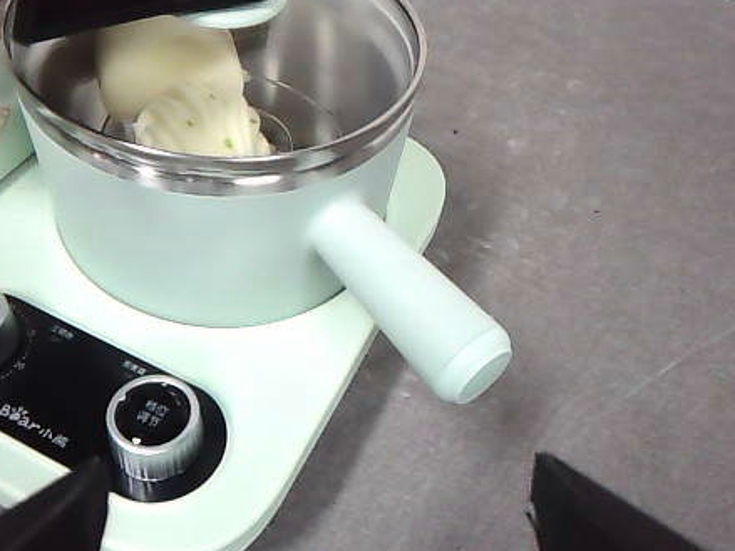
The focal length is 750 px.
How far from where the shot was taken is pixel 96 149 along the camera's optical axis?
0.25 m

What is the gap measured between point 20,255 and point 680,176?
0.40m

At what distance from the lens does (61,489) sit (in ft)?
0.34

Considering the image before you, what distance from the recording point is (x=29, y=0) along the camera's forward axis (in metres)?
0.24

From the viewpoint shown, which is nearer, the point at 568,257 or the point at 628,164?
the point at 568,257

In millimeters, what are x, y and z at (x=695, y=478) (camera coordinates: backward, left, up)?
(-363, -153, -95)

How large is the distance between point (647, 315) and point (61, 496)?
375 millimetres

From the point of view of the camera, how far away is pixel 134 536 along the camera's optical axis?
25.0 cm

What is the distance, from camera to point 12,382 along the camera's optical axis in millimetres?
279

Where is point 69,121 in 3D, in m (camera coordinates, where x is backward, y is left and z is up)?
(-0.249, 0.099, 0.051)

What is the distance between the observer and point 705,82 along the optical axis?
57.2 centimetres

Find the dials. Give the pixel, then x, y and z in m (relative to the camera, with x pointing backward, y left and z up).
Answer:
(158, 429), at (-0.259, 0.073, -0.054)

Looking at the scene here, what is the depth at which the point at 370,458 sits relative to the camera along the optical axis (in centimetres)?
34.4

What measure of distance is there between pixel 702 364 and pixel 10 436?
1.098 feet

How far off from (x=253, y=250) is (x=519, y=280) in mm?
196

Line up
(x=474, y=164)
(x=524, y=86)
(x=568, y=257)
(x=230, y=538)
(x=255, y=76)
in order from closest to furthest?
(x=230, y=538), (x=255, y=76), (x=568, y=257), (x=474, y=164), (x=524, y=86)

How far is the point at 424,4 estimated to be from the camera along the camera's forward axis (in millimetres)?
592

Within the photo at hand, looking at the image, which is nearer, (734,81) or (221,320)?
(221,320)
